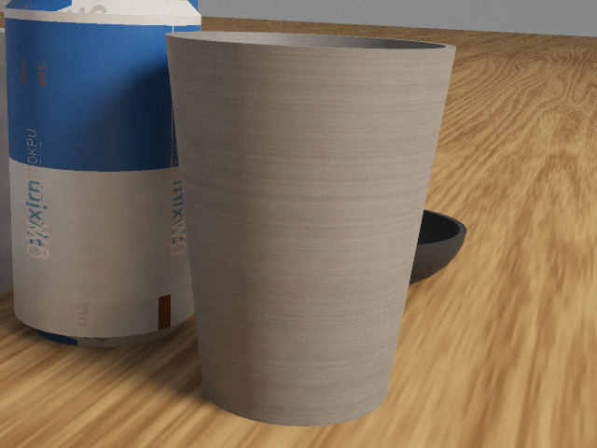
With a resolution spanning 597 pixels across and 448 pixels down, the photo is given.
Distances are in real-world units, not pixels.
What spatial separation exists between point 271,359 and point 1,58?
0.587ft

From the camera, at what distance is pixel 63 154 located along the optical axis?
0.984 ft

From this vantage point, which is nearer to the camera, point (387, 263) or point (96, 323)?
point (387, 263)

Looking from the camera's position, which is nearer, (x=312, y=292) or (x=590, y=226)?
(x=312, y=292)

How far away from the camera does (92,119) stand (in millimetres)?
296

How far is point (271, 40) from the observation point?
0.309m

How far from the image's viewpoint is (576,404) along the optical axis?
29.3cm

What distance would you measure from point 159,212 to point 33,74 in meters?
0.061

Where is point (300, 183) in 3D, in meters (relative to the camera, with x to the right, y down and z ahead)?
(0.001, -0.011, 0.243)

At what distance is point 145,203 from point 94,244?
22mm

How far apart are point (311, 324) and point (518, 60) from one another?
2054 millimetres

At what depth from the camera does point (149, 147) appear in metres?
0.305

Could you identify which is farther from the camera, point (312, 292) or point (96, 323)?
point (96, 323)

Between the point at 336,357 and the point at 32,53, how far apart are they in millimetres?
140

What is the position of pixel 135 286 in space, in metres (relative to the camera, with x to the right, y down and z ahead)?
(-0.056, 0.021, 0.314)

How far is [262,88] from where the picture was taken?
9.27 inches

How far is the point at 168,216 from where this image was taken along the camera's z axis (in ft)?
1.039

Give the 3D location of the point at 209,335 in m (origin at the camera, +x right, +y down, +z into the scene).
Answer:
(-0.027, 0.034, 0.274)

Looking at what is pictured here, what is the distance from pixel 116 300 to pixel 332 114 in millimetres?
118

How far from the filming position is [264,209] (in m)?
0.247

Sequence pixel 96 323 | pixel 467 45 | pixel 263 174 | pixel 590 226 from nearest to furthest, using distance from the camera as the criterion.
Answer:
pixel 263 174, pixel 96 323, pixel 590 226, pixel 467 45

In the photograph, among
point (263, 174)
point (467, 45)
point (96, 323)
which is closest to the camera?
point (263, 174)

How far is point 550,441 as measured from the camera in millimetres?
267
